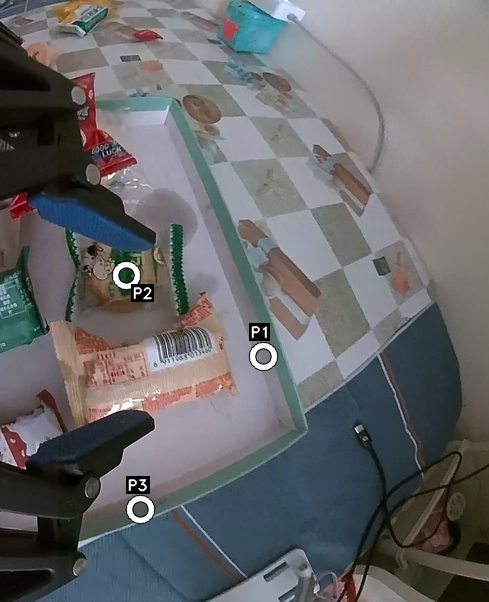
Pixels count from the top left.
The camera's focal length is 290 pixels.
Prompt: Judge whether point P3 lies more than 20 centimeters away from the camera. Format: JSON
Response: {"estimate": false}

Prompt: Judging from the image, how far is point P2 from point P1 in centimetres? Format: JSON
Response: {"estimate_cm": 10}

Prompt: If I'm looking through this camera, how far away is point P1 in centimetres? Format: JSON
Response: {"estimate_cm": 20}

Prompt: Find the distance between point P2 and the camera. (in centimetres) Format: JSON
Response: {"estimate_cm": 16}

